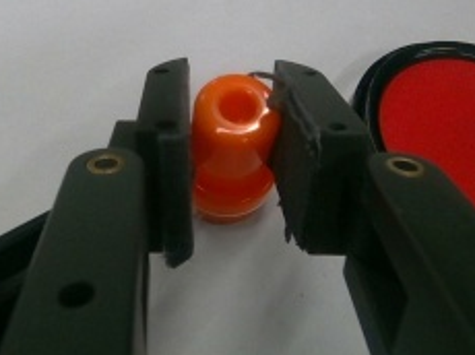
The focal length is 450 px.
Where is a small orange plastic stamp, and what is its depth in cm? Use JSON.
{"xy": [234, 122], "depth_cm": 10.1}
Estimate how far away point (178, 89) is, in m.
0.095
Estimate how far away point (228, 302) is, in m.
0.105
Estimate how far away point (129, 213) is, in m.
0.066
